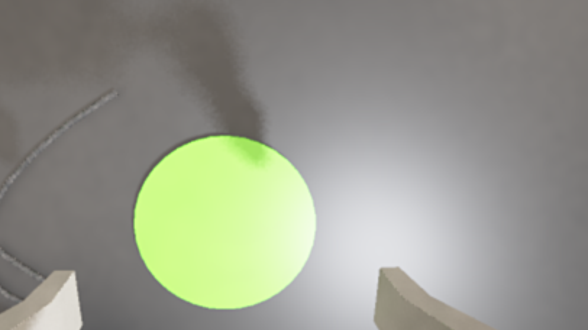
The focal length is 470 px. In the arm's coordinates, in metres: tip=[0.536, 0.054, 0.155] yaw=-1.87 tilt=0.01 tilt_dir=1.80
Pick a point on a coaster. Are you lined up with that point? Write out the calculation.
Coaster: pixel (225, 222)
Going straight down, the gripper lands at: (227, 221)
Gap right in the image ≈ -0.001 m
Gap up in the image ≈ 0.000 m
Image right, in the arm's axes = (cos(yaw), sin(yaw)) = (cos(-1.87), sin(-1.87)) = (-0.295, -0.956)
Image up, in the arm's axes = (-sin(yaw), cos(yaw)) = (0.956, -0.295)
Move = gap right × image right + gap up × image up = -0.001 × (-0.295, -0.956) + 0.000 × (0.956, -0.295) = (0.000, 0.001) m
Target = tip + move = (0.536, 0.054) + (0.000, 0.001) = (0.536, 0.055) m
Length of the move = √(0.000² + 0.001²) = 0.001 m
Lined up (within 0.02 m)? 0.001 < 0.02, so yes
